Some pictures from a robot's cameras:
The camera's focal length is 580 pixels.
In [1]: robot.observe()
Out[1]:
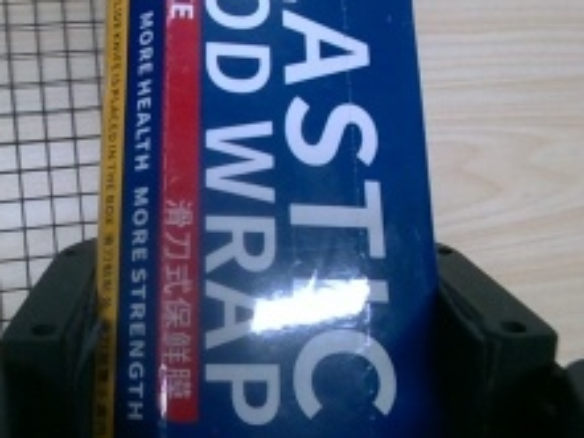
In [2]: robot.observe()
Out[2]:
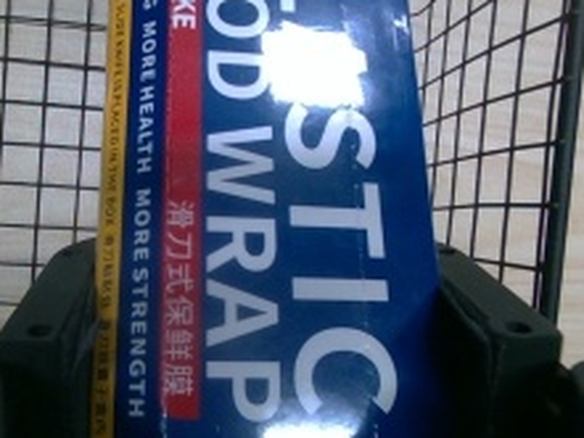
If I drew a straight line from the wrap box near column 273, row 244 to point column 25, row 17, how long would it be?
~14.2 cm
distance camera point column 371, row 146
~8.6 cm
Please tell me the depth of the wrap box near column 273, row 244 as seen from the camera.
~7.6 cm
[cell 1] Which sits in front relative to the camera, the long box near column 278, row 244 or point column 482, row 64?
the long box near column 278, row 244
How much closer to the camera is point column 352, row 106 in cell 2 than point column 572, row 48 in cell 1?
23.7 cm
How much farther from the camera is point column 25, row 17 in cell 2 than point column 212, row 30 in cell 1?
9.2 cm
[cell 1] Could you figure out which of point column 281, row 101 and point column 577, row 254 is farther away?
point column 577, row 254
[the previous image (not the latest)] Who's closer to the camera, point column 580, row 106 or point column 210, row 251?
point column 210, row 251
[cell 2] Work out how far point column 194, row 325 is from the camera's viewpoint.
~7.0 cm
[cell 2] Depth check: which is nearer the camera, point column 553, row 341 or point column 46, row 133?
point column 553, row 341
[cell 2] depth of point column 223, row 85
~8.1 cm
